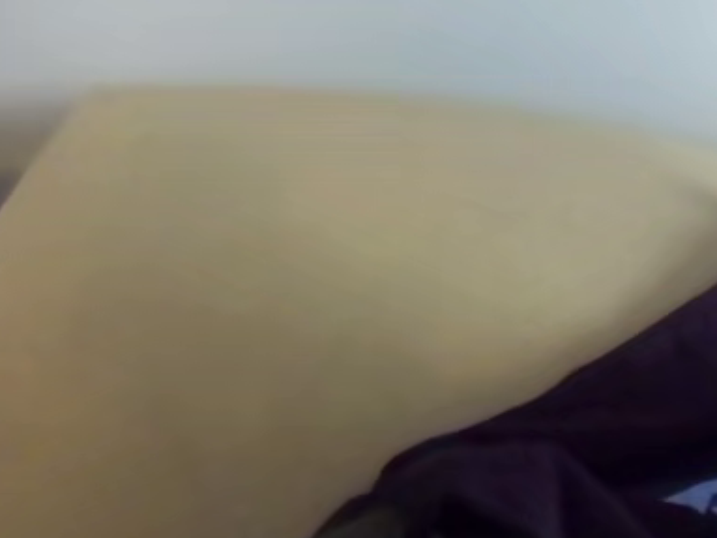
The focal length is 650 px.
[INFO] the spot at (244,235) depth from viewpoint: 13.9 inches
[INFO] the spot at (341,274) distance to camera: 13.0 inches
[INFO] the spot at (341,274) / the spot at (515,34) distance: 13.7 inches
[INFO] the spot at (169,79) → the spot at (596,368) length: 19.3 inches
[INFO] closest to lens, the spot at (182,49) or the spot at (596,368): The spot at (596,368)
